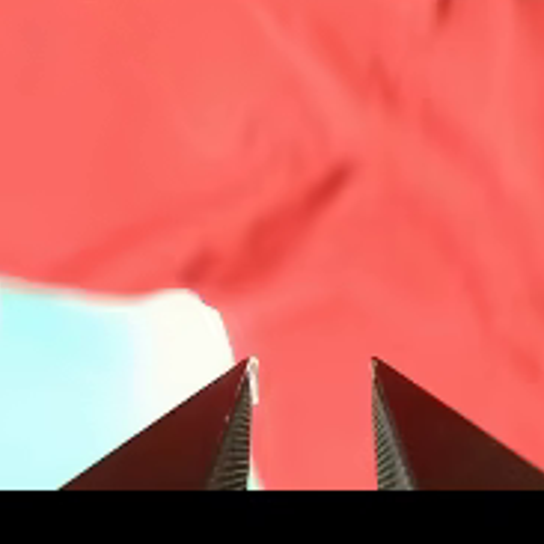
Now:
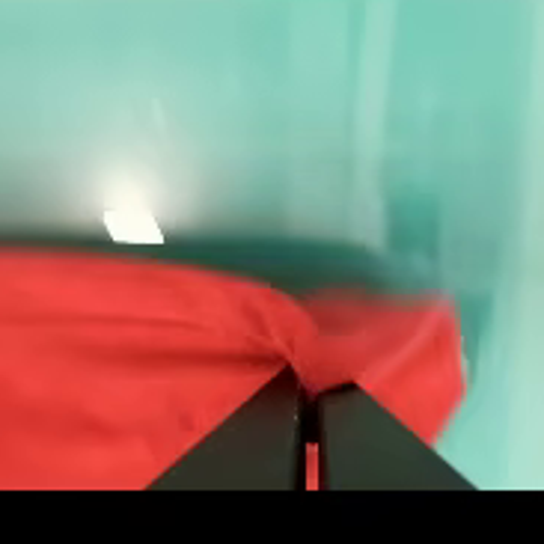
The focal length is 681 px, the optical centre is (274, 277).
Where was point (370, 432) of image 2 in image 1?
on the gripper
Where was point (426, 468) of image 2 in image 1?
on the gripper
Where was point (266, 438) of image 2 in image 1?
on the gripper
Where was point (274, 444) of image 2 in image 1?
on the gripper
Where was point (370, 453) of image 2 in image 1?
on the gripper
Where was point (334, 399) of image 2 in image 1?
on the gripper
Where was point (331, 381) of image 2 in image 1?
on the gripper
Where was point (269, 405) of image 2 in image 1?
on the gripper
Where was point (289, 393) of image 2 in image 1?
on the gripper
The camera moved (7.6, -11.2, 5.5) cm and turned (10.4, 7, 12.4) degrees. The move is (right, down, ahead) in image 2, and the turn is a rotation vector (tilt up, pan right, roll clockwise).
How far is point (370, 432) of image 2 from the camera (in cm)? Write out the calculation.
Same point in image 1: it moves with the camera, so can't triangulate
Estimated depth ~ 12.3 cm
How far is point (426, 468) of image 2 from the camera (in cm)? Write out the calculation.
Same point in image 1: it moves with the camera, so can't triangulate
Estimated depth ~ 10.9 cm
